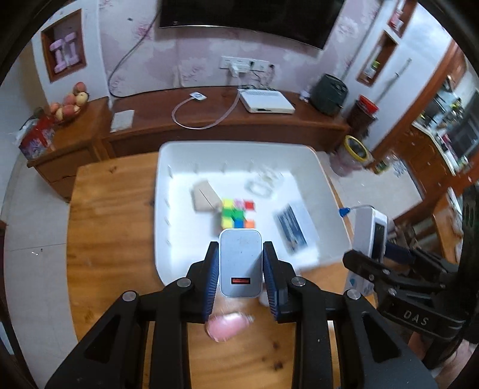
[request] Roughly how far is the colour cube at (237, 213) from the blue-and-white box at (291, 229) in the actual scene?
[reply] 4.2 inches.
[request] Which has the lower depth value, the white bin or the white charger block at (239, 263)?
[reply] The white charger block.
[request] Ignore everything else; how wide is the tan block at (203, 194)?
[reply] 1.7 inches.
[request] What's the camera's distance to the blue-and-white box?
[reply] 12.7 inches.
